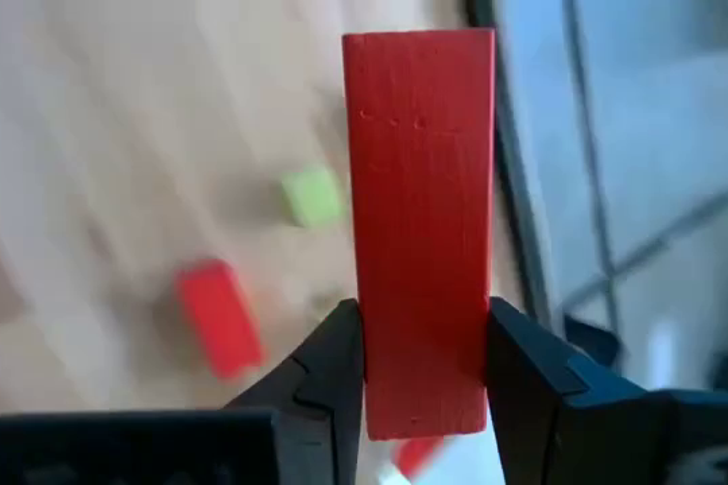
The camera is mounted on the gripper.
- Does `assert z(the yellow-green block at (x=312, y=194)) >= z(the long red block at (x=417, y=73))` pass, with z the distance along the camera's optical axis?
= yes
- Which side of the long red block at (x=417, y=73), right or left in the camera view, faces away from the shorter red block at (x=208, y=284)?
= right
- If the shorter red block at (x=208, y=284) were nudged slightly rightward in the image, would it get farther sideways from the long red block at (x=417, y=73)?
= no
